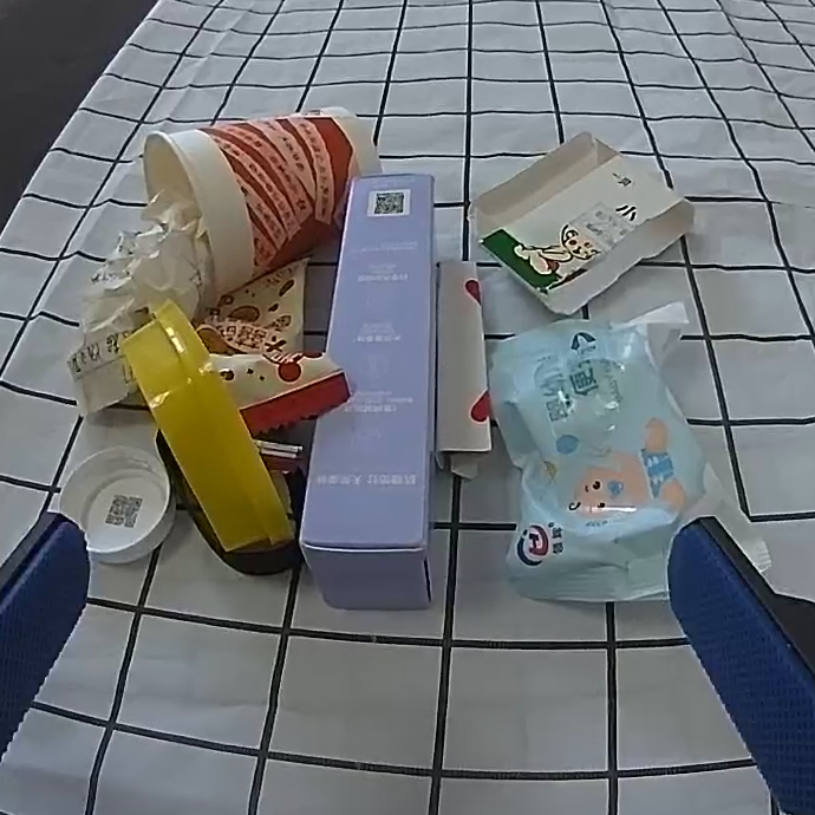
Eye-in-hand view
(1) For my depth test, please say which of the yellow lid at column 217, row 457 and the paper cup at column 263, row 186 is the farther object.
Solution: It's the paper cup.
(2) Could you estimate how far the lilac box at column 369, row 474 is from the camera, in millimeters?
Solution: That's 185 millimeters.
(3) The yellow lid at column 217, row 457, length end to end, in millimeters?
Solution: Roughly 68 millimeters at its longest.
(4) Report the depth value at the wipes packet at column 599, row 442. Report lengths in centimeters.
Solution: Close to 20 centimeters.
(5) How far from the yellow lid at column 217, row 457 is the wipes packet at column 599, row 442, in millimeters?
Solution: The distance is about 108 millimeters.
